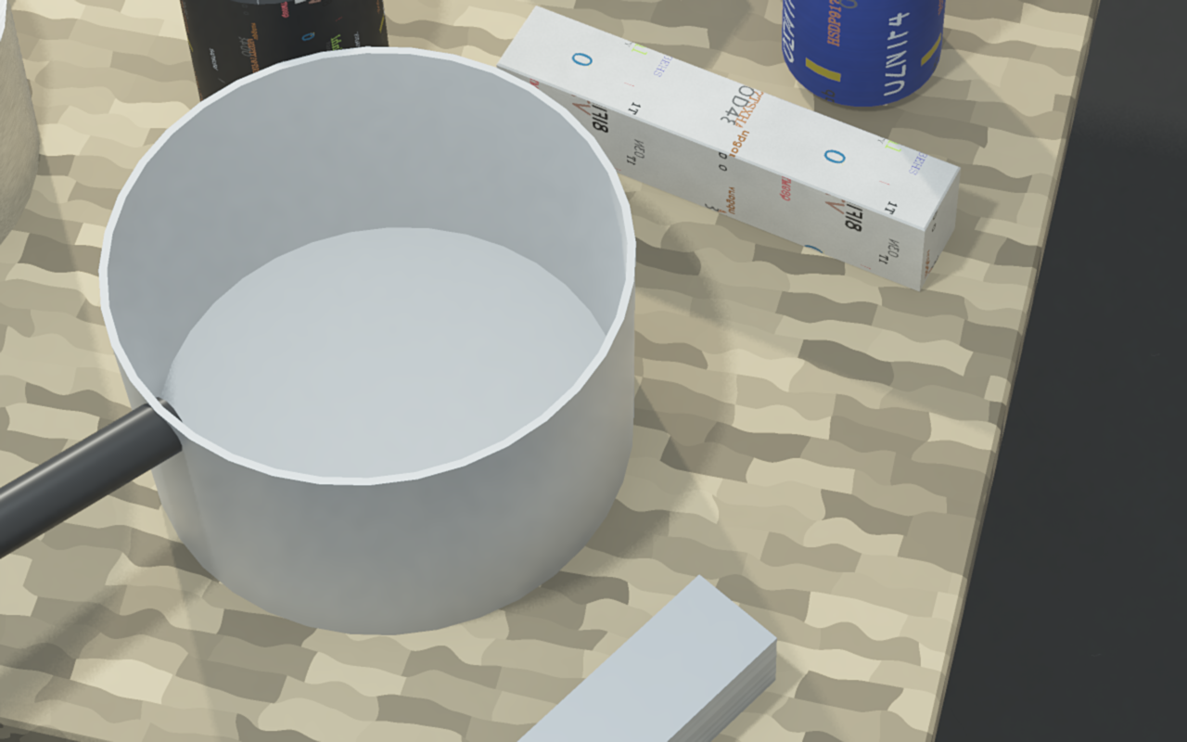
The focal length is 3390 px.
Determine the distance from the spot at pixel (390, 579) to the spot at pixel (604, 500). In m, please. Roughly is fine. About 0.1 meters
Find out if the spot at pixel (604, 500) is farther than 0.7 meters from the camera
(Y/N) Y
Camera distance of the box near (745, 149) in m? Roughly is fine. About 1.4 meters
More than 2.2 meters between the camera and the spot at pixel (390, 579)? (Y/N) N
Depth estimate for the spot at pixel (550, 19), please. In m, please. Roughly is fine. About 1.4 meters
So how far away from us is the pot near (365, 341) in this picture in m? Roughly is fine. About 1.4 meters
